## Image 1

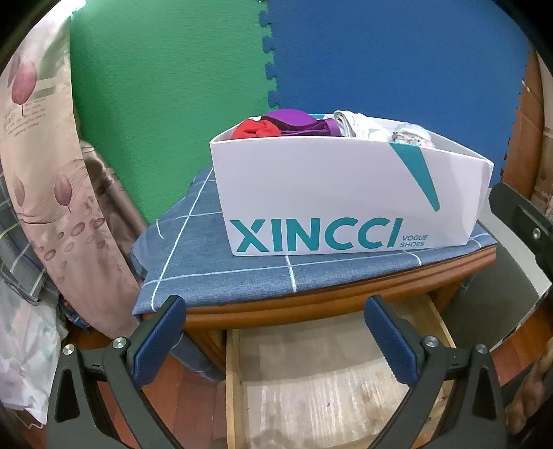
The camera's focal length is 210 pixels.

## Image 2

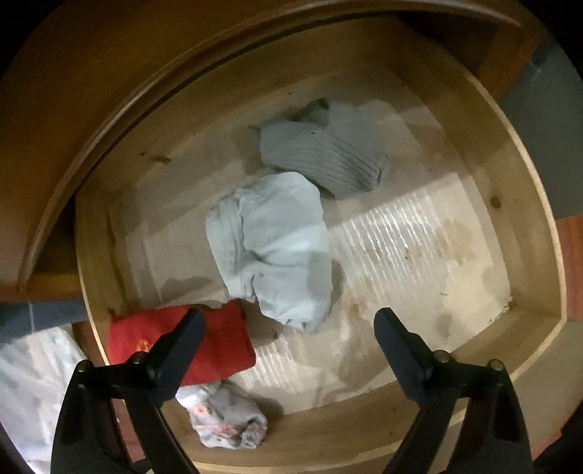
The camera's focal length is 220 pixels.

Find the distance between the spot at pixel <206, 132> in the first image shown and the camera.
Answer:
about 48.2 cm
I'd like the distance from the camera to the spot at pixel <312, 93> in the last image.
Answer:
about 16.9 cm
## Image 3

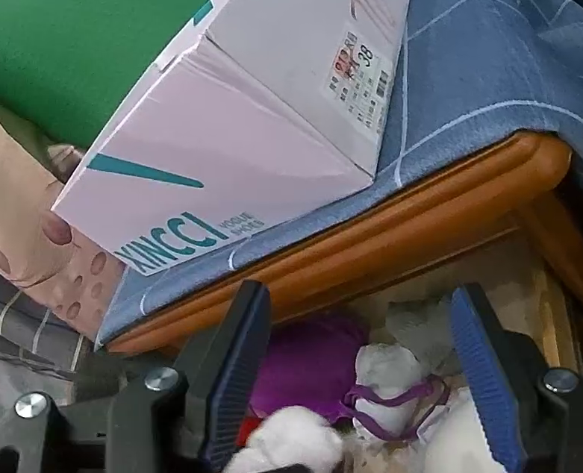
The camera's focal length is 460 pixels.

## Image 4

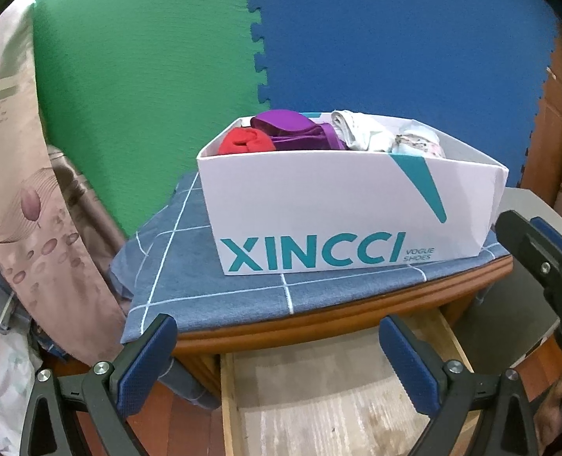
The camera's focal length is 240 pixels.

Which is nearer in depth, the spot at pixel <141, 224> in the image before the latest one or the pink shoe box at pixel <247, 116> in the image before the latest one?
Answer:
the pink shoe box at pixel <247, 116> in the image before the latest one
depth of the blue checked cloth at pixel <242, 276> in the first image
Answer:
about 17.6 cm
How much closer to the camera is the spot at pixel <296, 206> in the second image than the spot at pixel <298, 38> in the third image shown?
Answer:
9.0 cm
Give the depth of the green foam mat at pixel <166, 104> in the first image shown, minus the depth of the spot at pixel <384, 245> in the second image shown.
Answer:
27.1 cm
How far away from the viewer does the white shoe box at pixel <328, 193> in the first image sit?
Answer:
about 16.4 cm
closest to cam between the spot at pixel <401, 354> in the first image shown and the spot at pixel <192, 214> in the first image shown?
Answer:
the spot at pixel <401, 354> in the first image shown
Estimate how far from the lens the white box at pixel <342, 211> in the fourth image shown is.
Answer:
about 18.0 cm
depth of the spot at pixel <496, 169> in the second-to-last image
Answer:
about 18.1 cm
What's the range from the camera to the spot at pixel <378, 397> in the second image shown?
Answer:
about 13.9 cm
